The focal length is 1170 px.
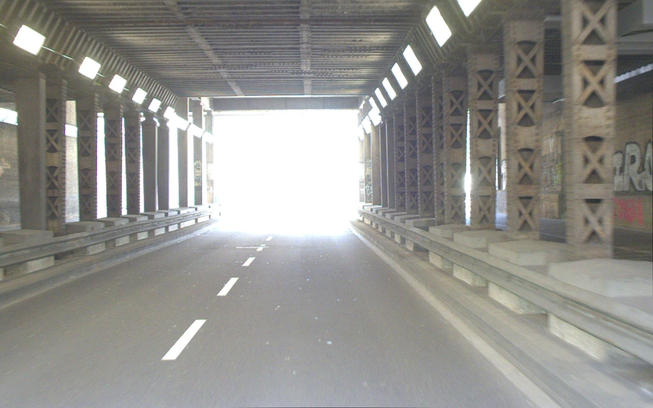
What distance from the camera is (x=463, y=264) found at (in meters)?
16.9

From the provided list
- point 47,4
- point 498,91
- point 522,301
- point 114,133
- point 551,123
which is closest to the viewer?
point 522,301

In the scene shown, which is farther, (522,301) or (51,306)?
(51,306)

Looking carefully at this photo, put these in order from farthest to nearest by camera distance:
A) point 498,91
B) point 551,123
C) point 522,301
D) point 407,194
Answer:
point 407,194
point 498,91
point 551,123
point 522,301

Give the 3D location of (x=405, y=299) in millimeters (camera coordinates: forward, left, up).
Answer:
(15477, -1085, -1317)

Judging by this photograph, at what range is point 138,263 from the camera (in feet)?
79.1

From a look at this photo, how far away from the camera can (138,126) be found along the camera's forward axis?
3361 cm

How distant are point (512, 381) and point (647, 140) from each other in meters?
23.2

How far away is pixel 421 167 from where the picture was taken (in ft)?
98.8

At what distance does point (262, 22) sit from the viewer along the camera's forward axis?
22718 millimetres

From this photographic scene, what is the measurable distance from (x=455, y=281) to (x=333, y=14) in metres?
6.79

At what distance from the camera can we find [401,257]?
24266mm

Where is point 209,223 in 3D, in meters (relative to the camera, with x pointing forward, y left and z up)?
(45.42, 4.47, -0.93)

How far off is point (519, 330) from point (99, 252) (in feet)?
48.5

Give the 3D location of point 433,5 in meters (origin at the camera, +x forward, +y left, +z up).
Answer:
(20.60, -1.94, 3.42)

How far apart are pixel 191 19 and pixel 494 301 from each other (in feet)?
34.0

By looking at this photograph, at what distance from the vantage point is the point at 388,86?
34736 mm

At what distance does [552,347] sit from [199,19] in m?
13.8

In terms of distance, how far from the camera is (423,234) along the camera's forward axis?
23890 millimetres

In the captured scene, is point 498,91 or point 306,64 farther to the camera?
point 306,64

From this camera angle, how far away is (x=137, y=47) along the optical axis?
86.8 feet

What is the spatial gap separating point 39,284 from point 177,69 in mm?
14980

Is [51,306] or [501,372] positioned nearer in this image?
[501,372]
